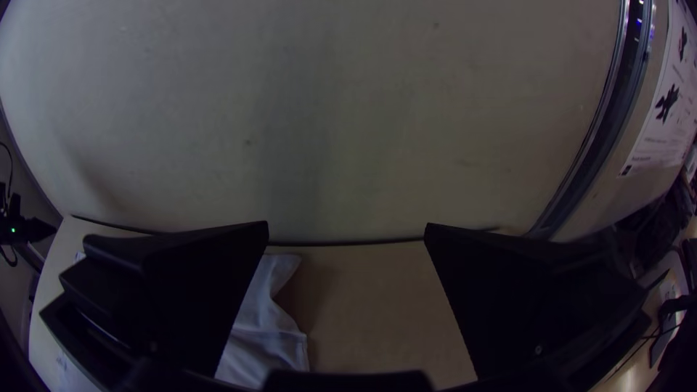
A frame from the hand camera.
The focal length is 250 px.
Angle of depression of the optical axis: 49°
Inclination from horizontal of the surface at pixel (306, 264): 0°
